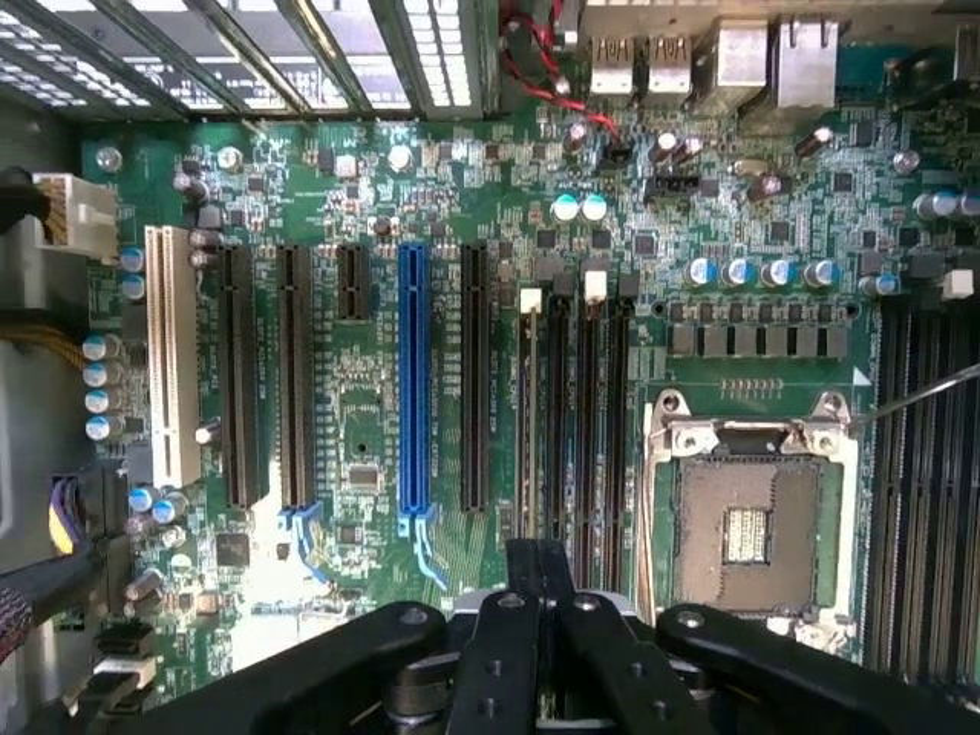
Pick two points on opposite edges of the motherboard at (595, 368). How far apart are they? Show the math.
Physical size ≈ 27.0 cm
Opposite edges: (92, 397), (877, 352)
Size in pixels = sqrt((877 - 92)^2 + (397 - 352)^2) = 786 px
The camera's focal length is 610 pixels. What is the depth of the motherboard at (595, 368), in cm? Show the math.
Depth = focal length * physical size / size in pixels = 610 * 27.0 / 786 = 21.0 cm
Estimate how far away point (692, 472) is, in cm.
20.8
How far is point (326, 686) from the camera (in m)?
0.087
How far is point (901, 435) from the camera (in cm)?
20.8
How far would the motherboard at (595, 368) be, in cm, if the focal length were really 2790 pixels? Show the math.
Depth = focal length * physical size / size in pixels = 2790 * 27.0 / 786 = 95.8 cm
